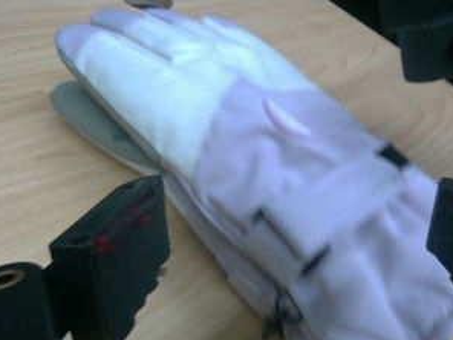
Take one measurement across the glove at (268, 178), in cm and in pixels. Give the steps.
Physical size ~ 10.6 cm
Edge pixels: (203, 240), (343, 109)
Size in pixels = sqrt((343 - 203)**2 + (240 - 109)**2) = 192 px
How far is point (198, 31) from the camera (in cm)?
19.3
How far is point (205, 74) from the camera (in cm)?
16.3
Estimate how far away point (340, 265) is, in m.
0.126
